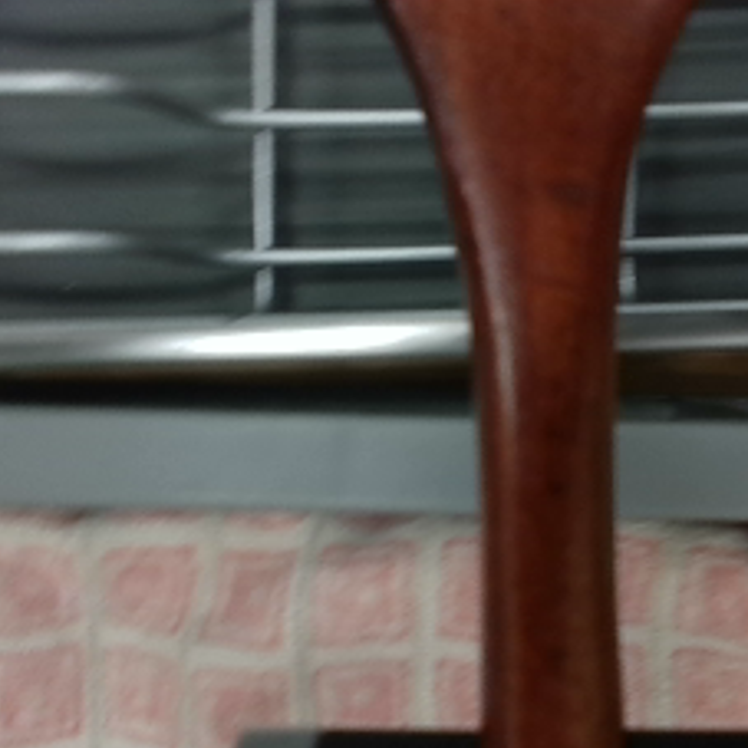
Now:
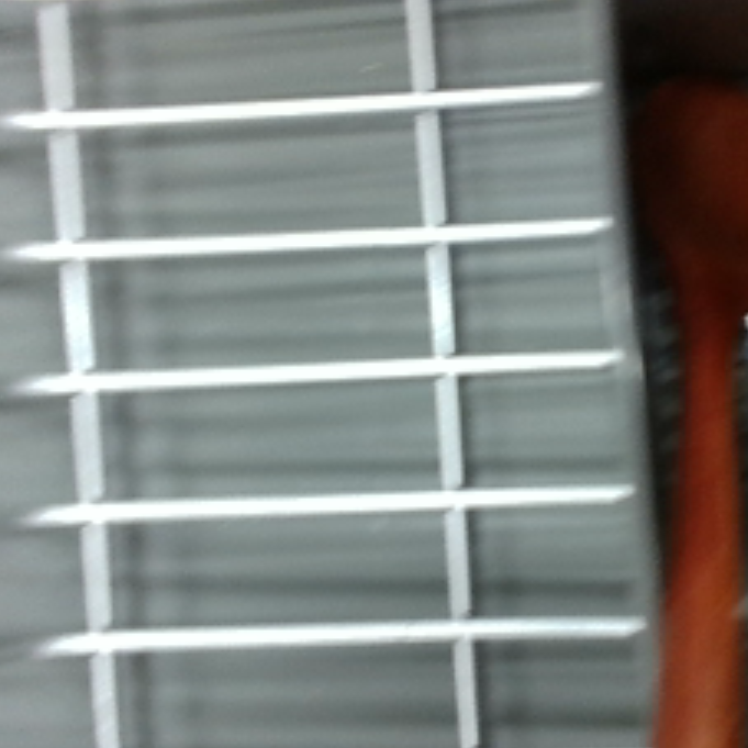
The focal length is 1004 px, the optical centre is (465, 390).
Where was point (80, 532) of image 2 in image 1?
out of view
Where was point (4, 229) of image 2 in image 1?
out of view
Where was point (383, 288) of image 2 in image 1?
out of view
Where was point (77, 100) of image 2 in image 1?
out of view
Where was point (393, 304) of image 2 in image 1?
out of view
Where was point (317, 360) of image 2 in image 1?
out of view
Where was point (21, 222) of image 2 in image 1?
out of view
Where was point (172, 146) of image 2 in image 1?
out of view
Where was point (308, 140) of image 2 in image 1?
out of view
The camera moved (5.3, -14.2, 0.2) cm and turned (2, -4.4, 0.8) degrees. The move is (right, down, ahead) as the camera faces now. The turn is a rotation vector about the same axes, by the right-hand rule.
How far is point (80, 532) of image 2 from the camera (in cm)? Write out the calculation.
Same point in image 1: out of view, so can't triangulate
Depth ≈ 25.4 cm
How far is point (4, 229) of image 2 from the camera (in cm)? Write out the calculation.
Same point in image 1: out of view, so can't triangulate
Depth ≈ 25.3 cm
